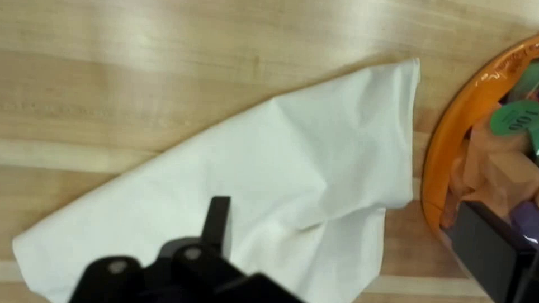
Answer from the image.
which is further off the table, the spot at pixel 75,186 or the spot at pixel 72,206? the spot at pixel 72,206
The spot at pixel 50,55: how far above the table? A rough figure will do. ~0 mm
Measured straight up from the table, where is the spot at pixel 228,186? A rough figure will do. ~25 mm
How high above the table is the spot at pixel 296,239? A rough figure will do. ~40 mm
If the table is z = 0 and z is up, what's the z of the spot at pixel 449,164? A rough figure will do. ~27 mm
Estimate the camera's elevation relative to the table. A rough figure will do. ~385 mm
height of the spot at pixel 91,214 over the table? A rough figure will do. ~28 mm
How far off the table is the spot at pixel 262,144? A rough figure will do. ~21 mm
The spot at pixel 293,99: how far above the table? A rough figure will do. ~19 mm
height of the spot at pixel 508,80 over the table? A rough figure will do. ~27 mm
